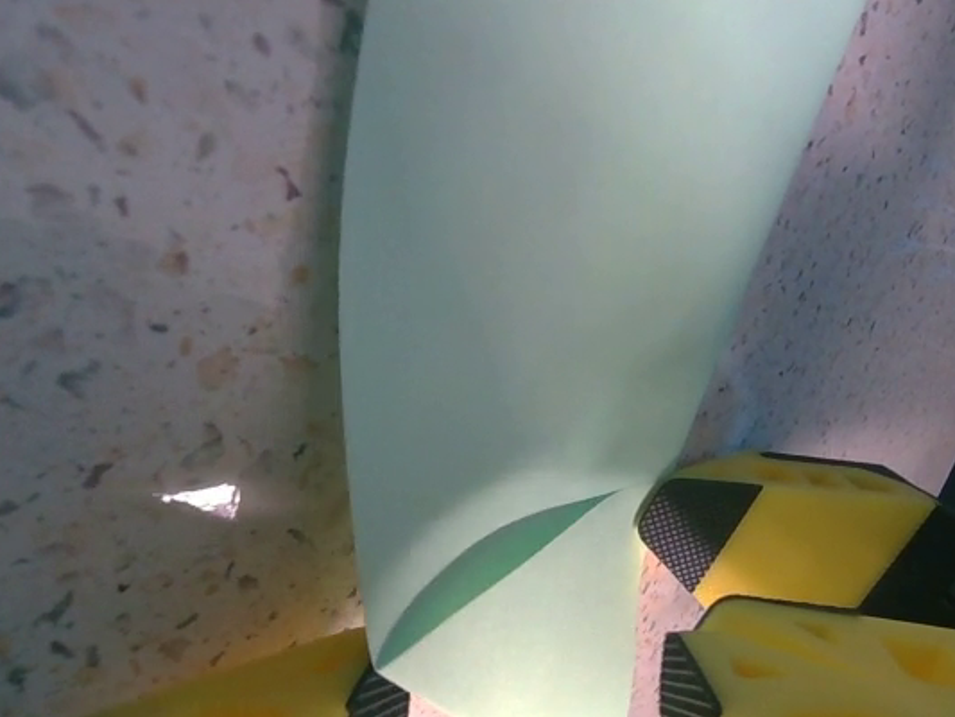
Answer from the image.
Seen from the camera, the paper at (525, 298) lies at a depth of 0.093 meters.
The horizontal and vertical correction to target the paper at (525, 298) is 0.002 meters to the left and 0.043 meters up.
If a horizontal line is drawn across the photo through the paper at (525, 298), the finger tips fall below it.
